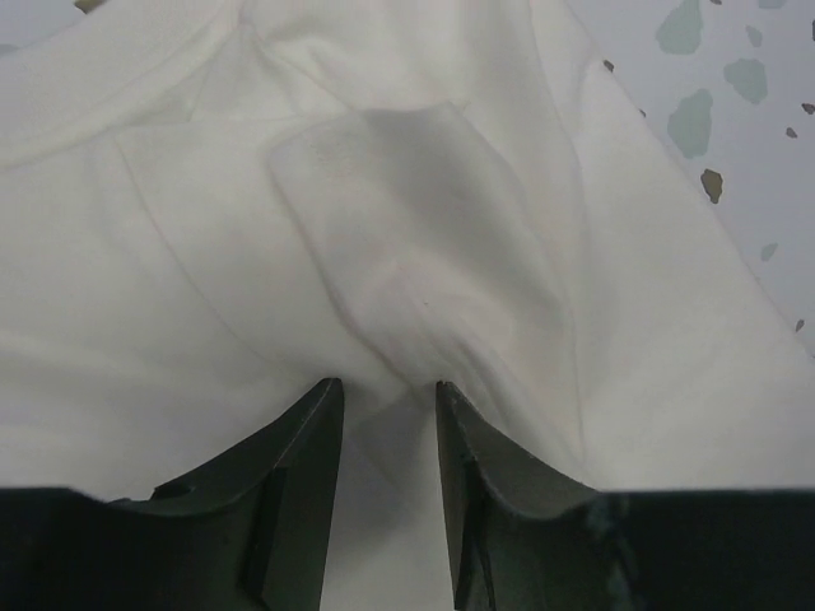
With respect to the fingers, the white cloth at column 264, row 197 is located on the left.
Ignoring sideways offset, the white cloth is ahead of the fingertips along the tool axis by 0.041 meters.
